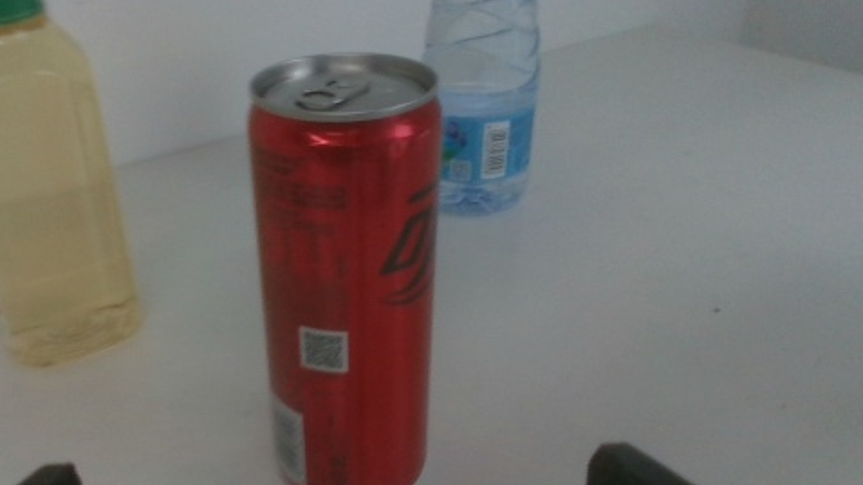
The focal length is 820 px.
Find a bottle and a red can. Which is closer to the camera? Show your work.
Bottle: at (8, 78), depth: about 30.9 cm
Red can: at (343, 114), depth: about 21.1 cm
Compare the depths: 21.1 < 30.9
Closer to the camera: red can
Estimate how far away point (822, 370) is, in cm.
34.6
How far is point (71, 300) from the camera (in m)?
0.365
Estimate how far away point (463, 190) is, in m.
0.467
